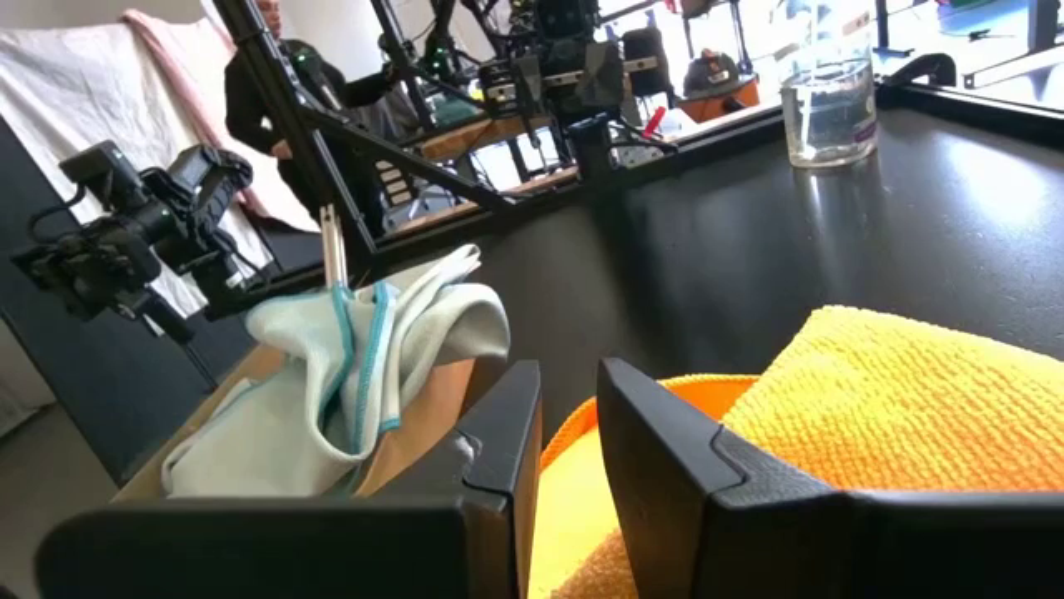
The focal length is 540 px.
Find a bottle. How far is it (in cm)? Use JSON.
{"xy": [822, 25], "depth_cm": 49.8}
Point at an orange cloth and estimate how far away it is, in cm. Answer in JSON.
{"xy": [895, 405], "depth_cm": 10.9}
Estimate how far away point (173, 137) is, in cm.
300.0
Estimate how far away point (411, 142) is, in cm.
187.2
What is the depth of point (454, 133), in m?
1.80
